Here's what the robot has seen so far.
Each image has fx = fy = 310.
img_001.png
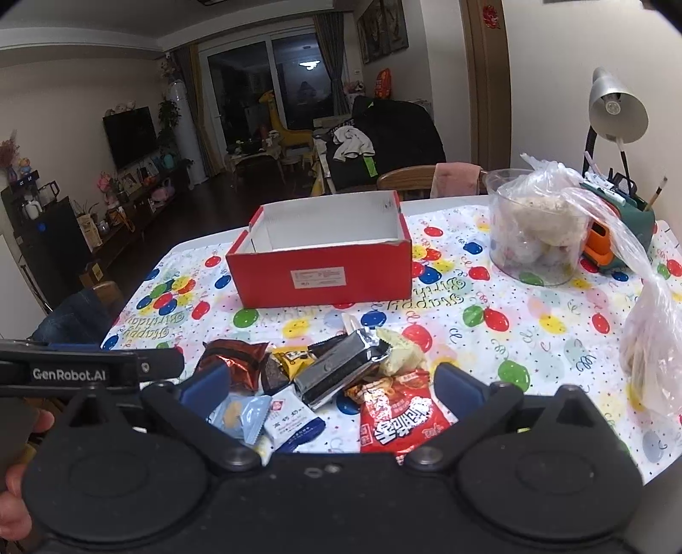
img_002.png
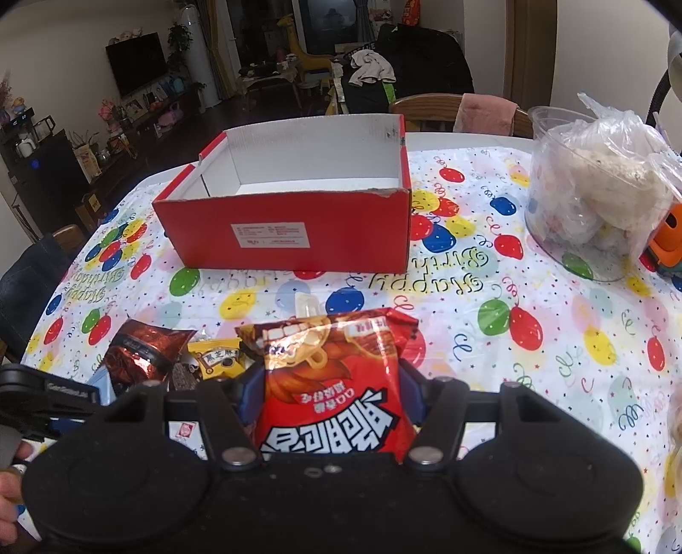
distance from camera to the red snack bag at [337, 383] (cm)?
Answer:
12.9
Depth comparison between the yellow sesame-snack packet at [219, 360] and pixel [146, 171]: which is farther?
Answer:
pixel [146, 171]
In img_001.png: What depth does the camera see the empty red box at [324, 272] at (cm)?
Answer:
47.1
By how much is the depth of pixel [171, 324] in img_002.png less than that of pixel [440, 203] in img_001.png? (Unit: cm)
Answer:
45.8
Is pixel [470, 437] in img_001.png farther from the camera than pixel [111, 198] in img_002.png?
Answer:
No
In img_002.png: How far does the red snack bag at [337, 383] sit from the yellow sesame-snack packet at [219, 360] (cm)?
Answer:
16.5
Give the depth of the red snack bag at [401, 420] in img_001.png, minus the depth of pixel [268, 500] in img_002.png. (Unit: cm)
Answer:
25.5
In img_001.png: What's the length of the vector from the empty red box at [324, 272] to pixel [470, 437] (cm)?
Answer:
41.5
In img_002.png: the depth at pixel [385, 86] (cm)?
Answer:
156.7
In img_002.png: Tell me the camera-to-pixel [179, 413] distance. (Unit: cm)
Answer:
8.0
